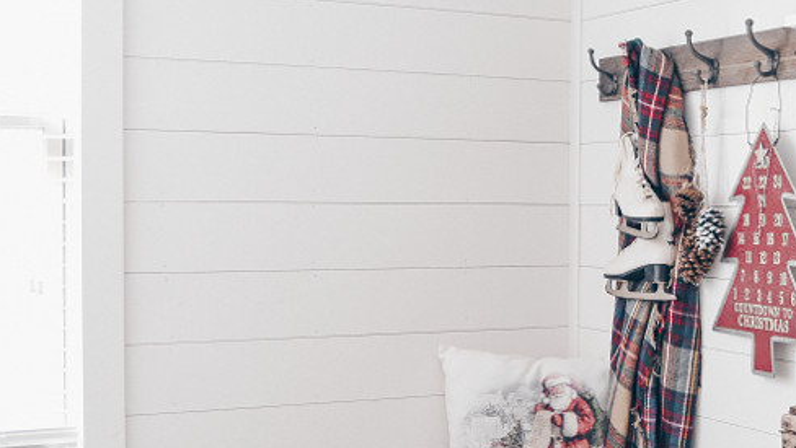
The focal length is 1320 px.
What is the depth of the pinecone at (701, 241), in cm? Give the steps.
Opposite edges: (714, 207), (689, 283)
Real size ≈ 15.3 cm
Size in pixels = √((714 - 689)² + (283 - 207)²) = 80 px
Distance = focal length · real size / size in pixels = 1320 · 15.3 / 80 = 252.4 cm
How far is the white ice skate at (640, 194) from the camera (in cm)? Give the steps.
Opposite edges: (619, 139), (667, 228)
Real size ≈ 20.2 cm
Size in pixels = √((667 - 619)² + (228 - 139)²) = 101 px
Distance = focal length · real size / size in pixels = 1320 · 20.2 / 101 = 264.0 cm
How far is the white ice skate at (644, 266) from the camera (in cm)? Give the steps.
Opposite edges: (606, 269), (673, 268)
Real size ≈ 13.5 cm
Size in pixels = √((673 - 606)² + (269 - 268)²) = 67 px
Distance = focal length · real size / size in pixels = 1320 · 13.5 / 67 = 266.0 cm
